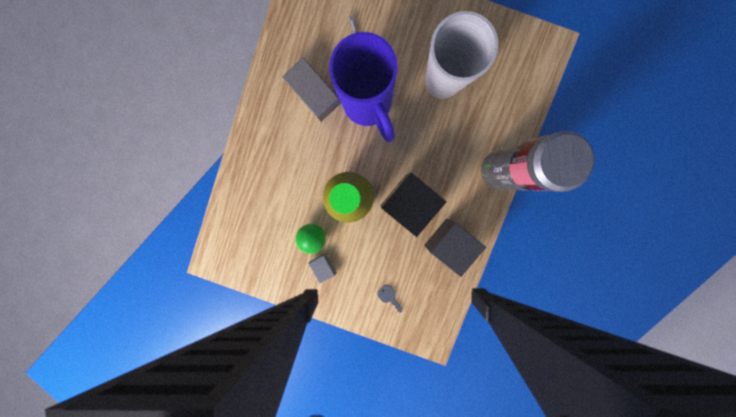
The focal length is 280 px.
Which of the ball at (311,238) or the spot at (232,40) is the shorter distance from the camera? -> the ball at (311,238)
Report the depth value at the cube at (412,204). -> approx. 32.9 cm
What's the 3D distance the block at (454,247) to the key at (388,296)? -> approx. 12.0 cm
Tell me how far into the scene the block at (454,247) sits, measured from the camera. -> approx. 33.8 cm
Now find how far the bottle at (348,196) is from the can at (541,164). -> approx. 17.4 cm
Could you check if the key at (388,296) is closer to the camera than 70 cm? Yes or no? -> yes
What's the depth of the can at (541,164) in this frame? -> approx. 24.4 cm
